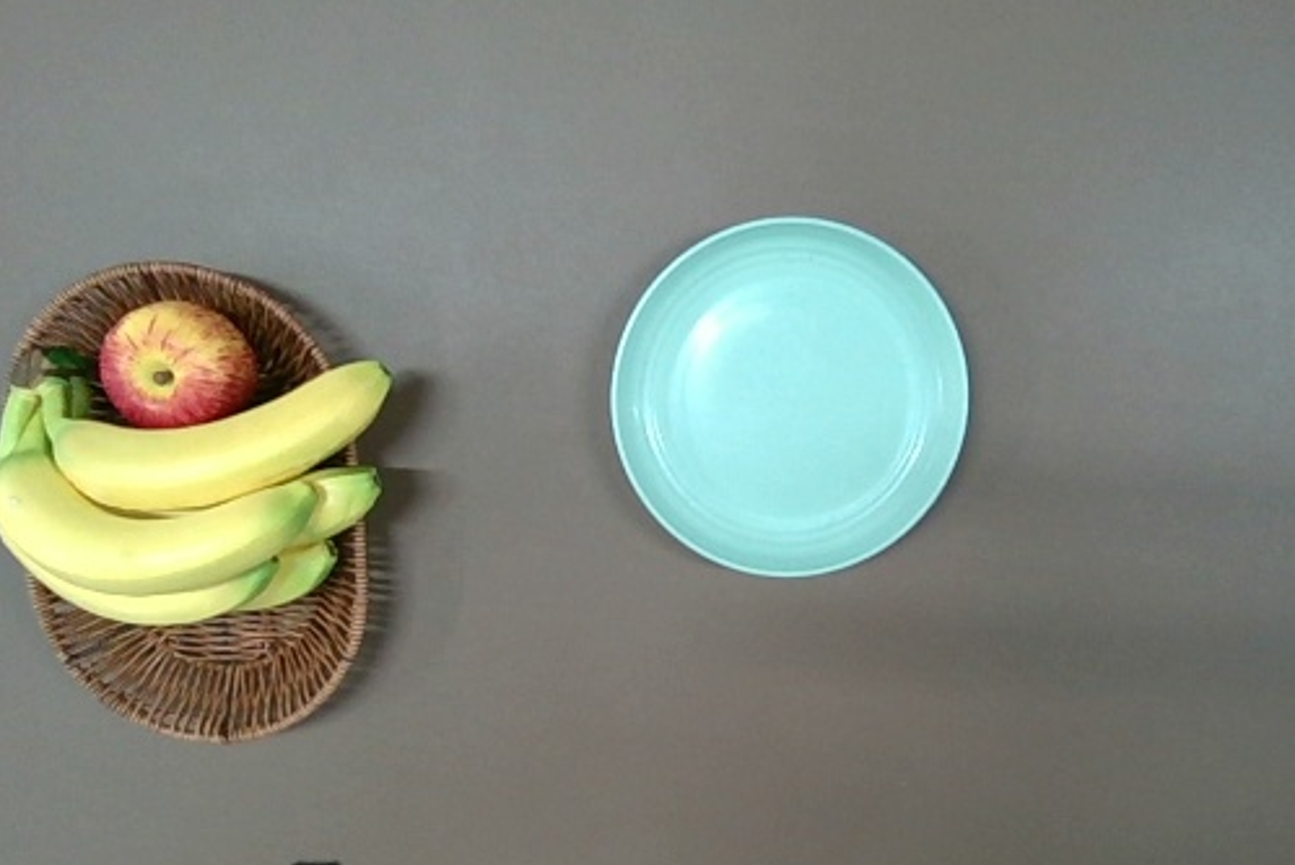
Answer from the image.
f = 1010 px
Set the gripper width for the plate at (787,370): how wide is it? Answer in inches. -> 7.8
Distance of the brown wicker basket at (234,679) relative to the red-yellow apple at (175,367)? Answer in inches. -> 7.9
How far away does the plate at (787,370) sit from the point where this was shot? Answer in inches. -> 22.8
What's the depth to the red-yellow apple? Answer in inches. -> 20.6
